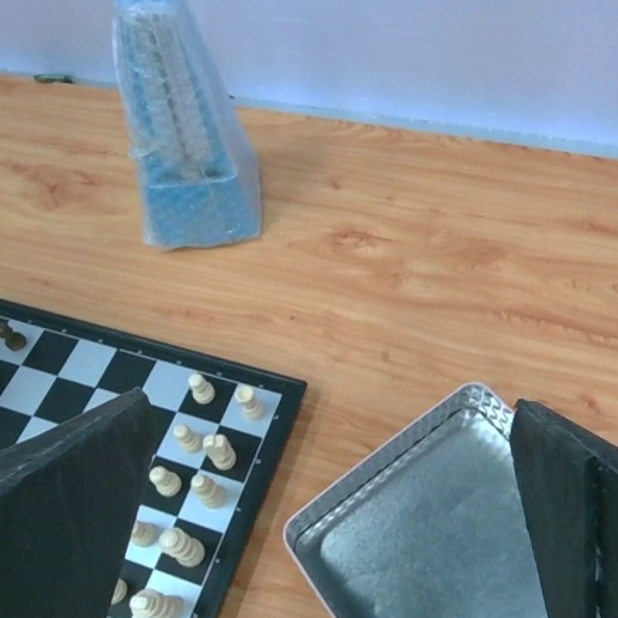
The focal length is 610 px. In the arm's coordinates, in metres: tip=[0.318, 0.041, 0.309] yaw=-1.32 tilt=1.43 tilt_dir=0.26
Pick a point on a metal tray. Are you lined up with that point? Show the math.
Metal tray: pixel (407, 542)
Going straight down, the gripper lands at: (373, 596)
Offset right in the image ≈ 0.023 m
Offset up in the image ≈ 0.034 m
Image right, in the arm's axes = (cos(yaw), sin(yaw)) = (cos(-1.32), sin(-1.32)) = (0.248, -0.969)
Image up, in the arm's axes = (-sin(yaw), cos(yaw)) = (0.969, 0.248)
Move = offset right × image right + offset up × image up = 0.023 × (0.248, -0.969) + 0.034 × (0.969, 0.248) = (0.039, -0.014) m
Goal = tip + move = (0.318, 0.041) + (0.039, -0.014) = (0.357, 0.027) m
Length of the move = √(0.039² + (-0.014)²) = 0.041 m
Lined up (within 0.02 m)? 0.041 ≥ 0.02, so no
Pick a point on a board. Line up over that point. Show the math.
Board: pixel (85, 362)
Going straight down, the gripper lands at: (373, 596)
Offset right in the image ≈ -0.228 m
Offset up in the image ≈ 0.172 m
Image right, in the arm's axes = (cos(yaw), sin(yaw)) = (cos(-1.32), sin(-1.32)) = (0.248, -0.969)
Image up, in the arm's axes = (-sin(yaw), cos(yaw)) = (0.969, 0.248)
Move = offset right × image right + offset up × image up = -0.228 × (0.248, -0.969) + 0.172 × (0.969, 0.248) = (0.110, 0.264) m
Goal = tip + move = (0.318, 0.041) + (0.110, 0.264) = (0.428, 0.305) m
Length of the move = √(0.110² + 0.264²) = 0.286 m
Lined up to begin with (within 0.02 m)? 0.286 ≥ 0.02, so no
